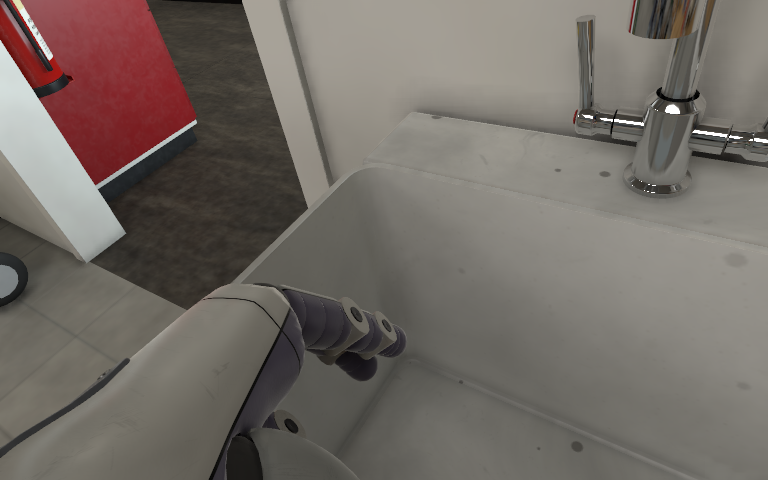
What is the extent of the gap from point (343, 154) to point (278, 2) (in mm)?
217

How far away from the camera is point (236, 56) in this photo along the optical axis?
10.826 ft

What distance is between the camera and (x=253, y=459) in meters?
0.092

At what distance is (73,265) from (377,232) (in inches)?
69.34

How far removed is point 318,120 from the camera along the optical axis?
71.5 cm

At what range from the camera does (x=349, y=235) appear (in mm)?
546

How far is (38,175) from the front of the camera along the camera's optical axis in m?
1.678

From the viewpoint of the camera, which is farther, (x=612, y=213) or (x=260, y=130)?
(x=260, y=130)

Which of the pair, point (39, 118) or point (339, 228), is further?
point (39, 118)

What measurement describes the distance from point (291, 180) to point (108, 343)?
913 mm

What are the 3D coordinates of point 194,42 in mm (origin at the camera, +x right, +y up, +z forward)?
(-1367, 1425, 3643)

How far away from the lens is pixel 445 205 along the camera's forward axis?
509mm

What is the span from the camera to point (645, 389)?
510 millimetres

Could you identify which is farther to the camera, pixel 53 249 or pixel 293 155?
pixel 53 249

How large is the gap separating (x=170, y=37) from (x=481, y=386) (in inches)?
157.26

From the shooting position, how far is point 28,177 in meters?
1.654

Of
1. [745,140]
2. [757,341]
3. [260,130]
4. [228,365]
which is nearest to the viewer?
[228,365]

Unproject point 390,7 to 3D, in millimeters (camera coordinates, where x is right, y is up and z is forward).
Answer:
(7, 249, 540)

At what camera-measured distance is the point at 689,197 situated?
42.2 cm

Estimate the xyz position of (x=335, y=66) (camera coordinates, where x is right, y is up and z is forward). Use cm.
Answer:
(-6.1, 21.8, 63.4)

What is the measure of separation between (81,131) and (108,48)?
34.9 cm

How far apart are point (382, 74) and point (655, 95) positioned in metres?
0.310

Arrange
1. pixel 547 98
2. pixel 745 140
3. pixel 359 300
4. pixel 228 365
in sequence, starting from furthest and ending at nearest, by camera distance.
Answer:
1. pixel 359 300
2. pixel 547 98
3. pixel 745 140
4. pixel 228 365
